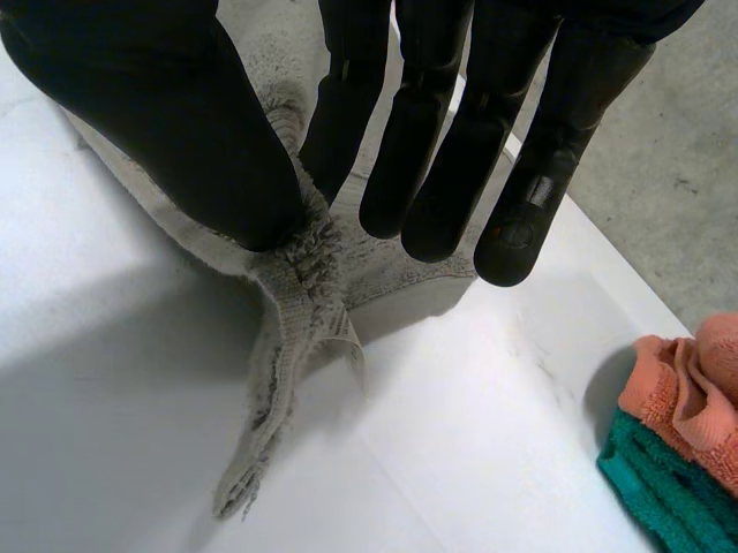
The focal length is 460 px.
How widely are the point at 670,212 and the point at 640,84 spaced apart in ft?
0.526

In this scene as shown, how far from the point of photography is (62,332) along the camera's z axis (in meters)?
0.142

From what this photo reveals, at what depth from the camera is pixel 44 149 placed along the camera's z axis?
17.3 centimetres

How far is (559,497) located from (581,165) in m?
0.482

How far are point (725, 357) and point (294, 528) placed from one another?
25.2cm

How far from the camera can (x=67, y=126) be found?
0.185 metres

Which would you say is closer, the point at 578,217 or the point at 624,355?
the point at 624,355

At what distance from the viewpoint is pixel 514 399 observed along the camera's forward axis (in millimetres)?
259

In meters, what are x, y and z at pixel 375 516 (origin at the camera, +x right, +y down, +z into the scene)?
(0.004, 0.091, 0.169)

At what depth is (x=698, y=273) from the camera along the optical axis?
1.856 feet

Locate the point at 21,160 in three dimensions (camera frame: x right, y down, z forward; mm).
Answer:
(-126, -41, 165)

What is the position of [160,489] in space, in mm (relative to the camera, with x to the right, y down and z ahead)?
(-60, 64, 133)

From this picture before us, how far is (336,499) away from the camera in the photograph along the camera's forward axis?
0.536 feet

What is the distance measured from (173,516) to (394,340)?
0.410 ft

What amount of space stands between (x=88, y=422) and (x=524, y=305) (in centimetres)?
28.1

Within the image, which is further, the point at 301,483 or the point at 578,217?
the point at 578,217

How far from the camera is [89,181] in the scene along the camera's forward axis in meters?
0.176

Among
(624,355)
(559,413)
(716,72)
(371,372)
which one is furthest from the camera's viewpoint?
(716,72)

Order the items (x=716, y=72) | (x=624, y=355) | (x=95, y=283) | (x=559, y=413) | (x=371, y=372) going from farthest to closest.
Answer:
(x=716, y=72) → (x=624, y=355) → (x=559, y=413) → (x=371, y=372) → (x=95, y=283)

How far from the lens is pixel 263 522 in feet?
0.477

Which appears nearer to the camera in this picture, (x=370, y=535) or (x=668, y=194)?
(x=370, y=535)

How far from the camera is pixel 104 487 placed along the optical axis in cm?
12.6

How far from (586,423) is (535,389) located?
4.6 centimetres
